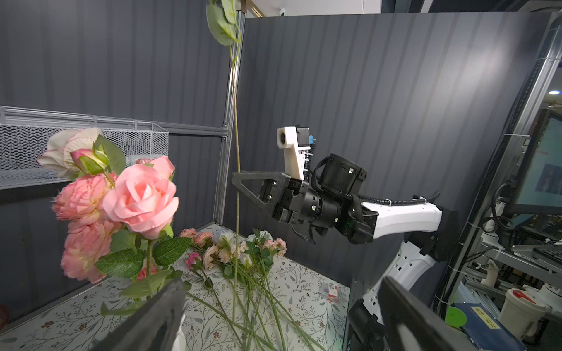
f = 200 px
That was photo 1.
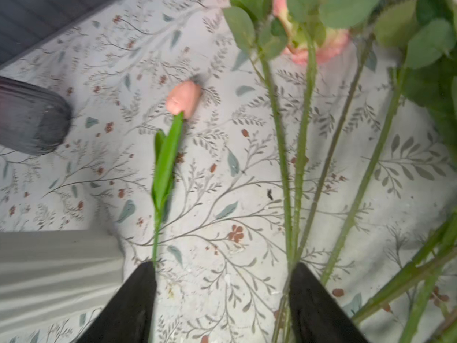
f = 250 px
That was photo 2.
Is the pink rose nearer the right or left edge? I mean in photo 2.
right
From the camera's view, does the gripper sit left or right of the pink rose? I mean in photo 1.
right
